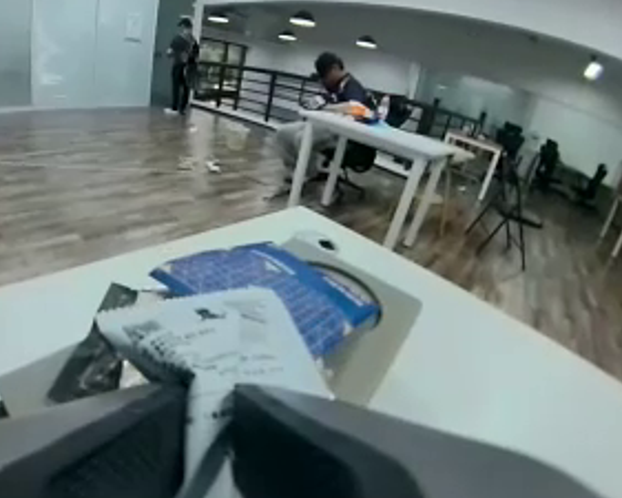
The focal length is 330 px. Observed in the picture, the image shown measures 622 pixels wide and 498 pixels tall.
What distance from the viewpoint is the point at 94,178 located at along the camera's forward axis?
6.978ft

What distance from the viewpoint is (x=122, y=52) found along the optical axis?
4.258 meters

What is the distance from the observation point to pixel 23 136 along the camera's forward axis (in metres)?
2.543

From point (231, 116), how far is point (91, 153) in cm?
325.7

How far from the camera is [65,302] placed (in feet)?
0.729

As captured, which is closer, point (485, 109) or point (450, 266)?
point (450, 266)

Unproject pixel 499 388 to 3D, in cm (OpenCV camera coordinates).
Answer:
(17.2, 12.3, 28.9)

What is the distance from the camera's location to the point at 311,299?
0.611 feet

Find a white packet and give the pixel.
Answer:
(218, 333)

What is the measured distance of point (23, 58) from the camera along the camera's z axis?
308.0cm

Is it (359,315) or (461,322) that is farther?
(461,322)

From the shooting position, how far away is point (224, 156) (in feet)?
11.011

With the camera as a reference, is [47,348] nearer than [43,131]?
Yes

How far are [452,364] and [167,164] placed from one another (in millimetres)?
2946

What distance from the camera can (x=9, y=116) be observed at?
307.6 centimetres

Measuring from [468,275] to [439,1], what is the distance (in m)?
3.288

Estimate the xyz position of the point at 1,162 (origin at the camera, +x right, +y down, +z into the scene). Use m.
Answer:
(-2.498, -0.691, 1.910)

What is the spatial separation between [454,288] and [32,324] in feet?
1.489
